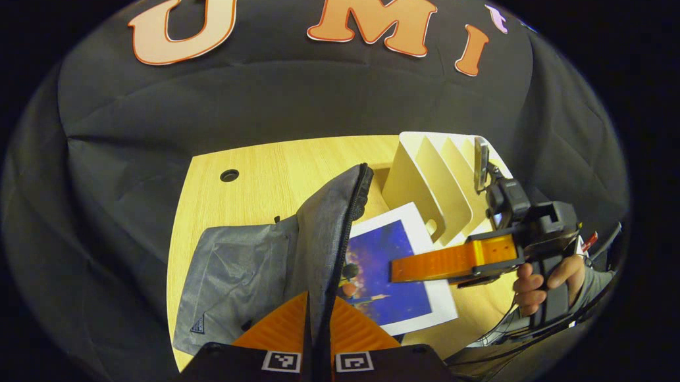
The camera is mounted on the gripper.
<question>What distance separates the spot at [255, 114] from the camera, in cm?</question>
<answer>~52.7 centimetres</answer>
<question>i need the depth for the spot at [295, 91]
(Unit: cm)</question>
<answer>~50.9 centimetres</answer>
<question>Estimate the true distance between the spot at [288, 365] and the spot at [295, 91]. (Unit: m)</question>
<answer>~0.606 metres</answer>
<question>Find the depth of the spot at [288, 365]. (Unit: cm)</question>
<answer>~4.8 centimetres</answer>
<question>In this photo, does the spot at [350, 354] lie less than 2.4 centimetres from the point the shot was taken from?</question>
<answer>no</answer>
